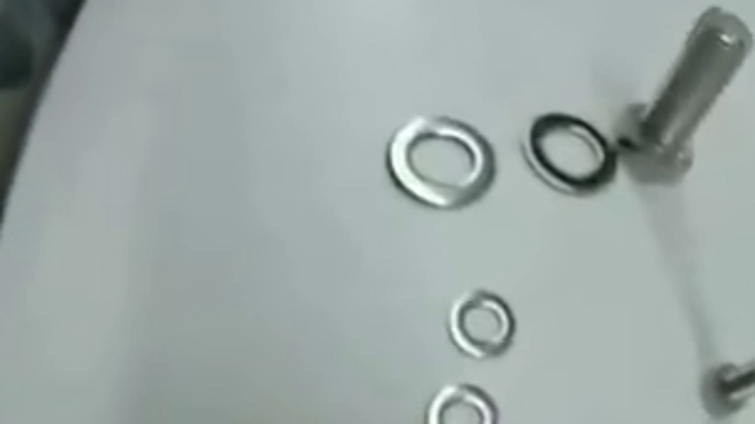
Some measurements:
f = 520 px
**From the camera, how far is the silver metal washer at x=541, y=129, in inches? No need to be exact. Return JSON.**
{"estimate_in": 7}

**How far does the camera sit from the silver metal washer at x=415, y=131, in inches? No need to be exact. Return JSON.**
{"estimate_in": 7}

